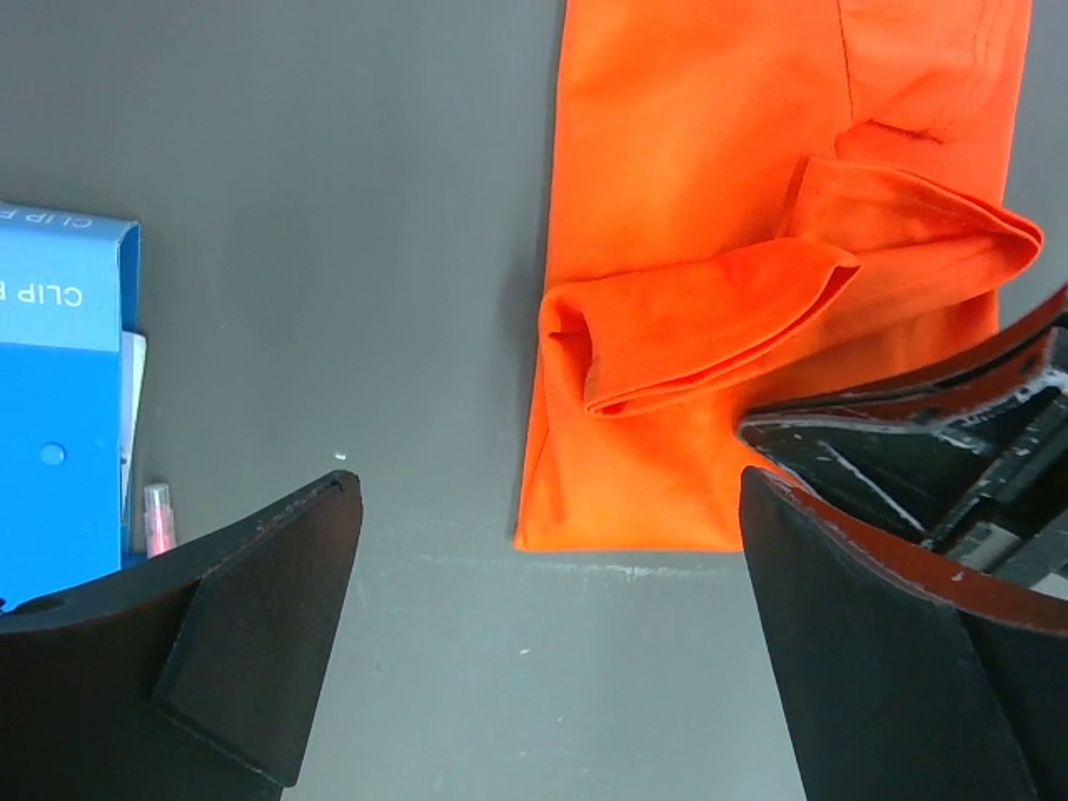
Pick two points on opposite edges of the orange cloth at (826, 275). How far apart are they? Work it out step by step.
True size ≈ 19.7 cm
Endpoints: (548, 275), (1015, 275)
Apparent size = 1015 − 548 = 467 px
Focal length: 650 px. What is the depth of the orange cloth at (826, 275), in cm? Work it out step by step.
Depth = focal length × true size / apparent size = 650 × 19.7 / 467 = 27.4 cm
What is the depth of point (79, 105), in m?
0.222
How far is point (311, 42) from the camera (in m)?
0.233
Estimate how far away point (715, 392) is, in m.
0.272
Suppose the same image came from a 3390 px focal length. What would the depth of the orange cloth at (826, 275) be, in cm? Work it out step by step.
Depth = focal length × true size / apparent size = 3390 × 19.7 / 467 = 143.0 cm
